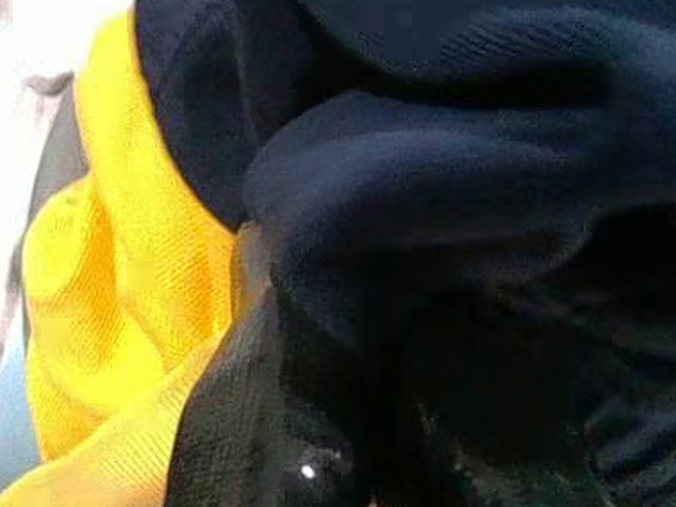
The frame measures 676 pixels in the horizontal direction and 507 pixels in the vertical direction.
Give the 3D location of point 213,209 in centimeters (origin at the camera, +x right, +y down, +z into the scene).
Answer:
(-2.0, -0.7, 11.6)

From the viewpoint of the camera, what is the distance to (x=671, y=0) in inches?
2.46

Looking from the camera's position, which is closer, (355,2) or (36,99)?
(355,2)

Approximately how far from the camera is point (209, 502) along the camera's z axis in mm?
57

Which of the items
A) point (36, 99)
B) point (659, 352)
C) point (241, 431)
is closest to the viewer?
point (241, 431)

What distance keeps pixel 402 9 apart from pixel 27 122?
795 millimetres

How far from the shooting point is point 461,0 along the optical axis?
0.066 metres

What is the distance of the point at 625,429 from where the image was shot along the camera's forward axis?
9.1 cm

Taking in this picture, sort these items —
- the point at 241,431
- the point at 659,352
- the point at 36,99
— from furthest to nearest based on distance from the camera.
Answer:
the point at 36,99 → the point at 659,352 → the point at 241,431

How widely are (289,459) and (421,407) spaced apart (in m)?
0.013

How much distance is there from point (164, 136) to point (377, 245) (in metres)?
0.064

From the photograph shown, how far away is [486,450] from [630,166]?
0.026m

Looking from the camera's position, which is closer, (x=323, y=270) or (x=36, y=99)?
(x=323, y=270)

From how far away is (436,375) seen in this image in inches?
2.57

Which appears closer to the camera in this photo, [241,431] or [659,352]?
[241,431]

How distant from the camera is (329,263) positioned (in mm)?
64

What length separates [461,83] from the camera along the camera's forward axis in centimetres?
6.5

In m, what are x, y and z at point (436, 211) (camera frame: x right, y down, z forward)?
(0.008, -0.004, 0.061)

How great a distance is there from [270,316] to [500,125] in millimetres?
27

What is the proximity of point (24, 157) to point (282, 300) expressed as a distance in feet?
2.541

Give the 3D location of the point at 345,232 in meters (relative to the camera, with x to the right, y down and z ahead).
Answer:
(0.000, -0.002, 0.062)

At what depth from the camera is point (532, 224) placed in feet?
0.202

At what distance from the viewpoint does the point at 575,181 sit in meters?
0.059
